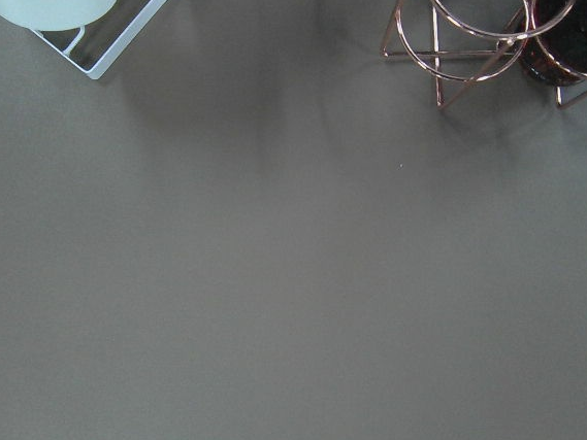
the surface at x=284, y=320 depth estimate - 353 mm
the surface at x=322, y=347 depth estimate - 351 mm
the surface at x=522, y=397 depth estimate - 346 mm
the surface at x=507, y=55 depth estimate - 368 mm
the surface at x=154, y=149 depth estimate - 366 mm
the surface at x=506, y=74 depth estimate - 370 mm
